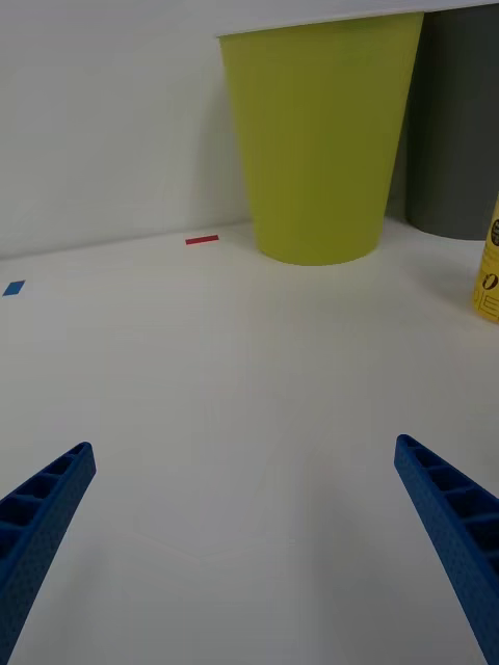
[INFO] true distance the spot at <341, 459> to the spot at <174, 628> (millimetres): 126
[INFO] nearer the camera, the spot at <341, 459> or the spot at <455, 626>: spot at <455, 626>
[INFO] depth reading for the spot at <287, 519> (millimetres): 220
[INFO] the spot at <298, 348> range from camera (millimetres): 354
[INFO] camera-to-spot at <136, 160> distance (millimetres): 543
[INFO] the spot at <441, 400> distance from viewpoint (millimetres): 284
